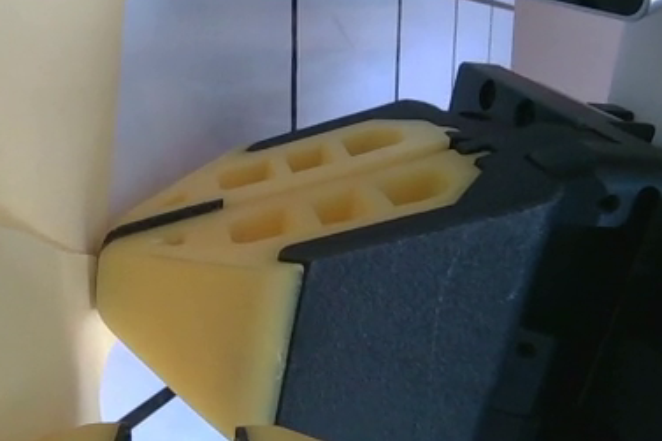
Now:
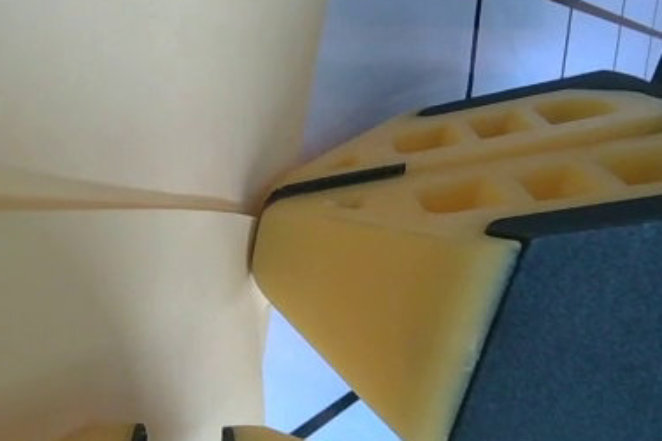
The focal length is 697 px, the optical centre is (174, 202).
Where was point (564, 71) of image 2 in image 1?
[399, 44]
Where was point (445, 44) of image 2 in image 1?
[262, 26]
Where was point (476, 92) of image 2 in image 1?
[305, 69]
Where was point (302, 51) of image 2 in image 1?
[95, 45]
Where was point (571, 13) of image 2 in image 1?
out of view
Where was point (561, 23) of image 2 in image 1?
out of view
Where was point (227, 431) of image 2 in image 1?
on the gripper
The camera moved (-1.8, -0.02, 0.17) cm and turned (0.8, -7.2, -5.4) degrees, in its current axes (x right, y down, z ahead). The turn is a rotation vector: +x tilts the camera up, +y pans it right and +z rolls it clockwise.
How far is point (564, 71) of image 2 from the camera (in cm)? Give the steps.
Same point in image 1: (399, 44)
Lens distortion: small
Corrected for the turn = (399, 44) rotated by (-0.8, 7.2, 5.4) degrees = (514, 73)
Parallax in x = 514 - 564 = -50 px
Pixels from centre = 514 - 174 = 340 px
Depth = (focal length · move right - pixels from centre · move ahead) / parallax = (697 · (-1.8) - 340 · 0.17) / (-50) = (-1254.6 - 57.8) / (-50) = -1312.4 / (-50) = 26.2 cm
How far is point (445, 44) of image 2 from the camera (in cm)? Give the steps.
Same point in image 1: (262, 26)
Lens distortion: small
Corrected for the turn = (262, 26) rotated by (-0.8, 7.2, 5.4) degrees = (369, 45)
Parallax in x = 369 - 445 = -76 px
Pixels from centre = 369 - 174 = 195 px
Depth = (focal length · move right - pixels from centre · move ahead) / parallax = (697 · (-1.8) - 195 · 0.17) / (-76) = (-1254.6 - 33.15) / (-76) = -1287.75 / (-76) = 16.9 cm
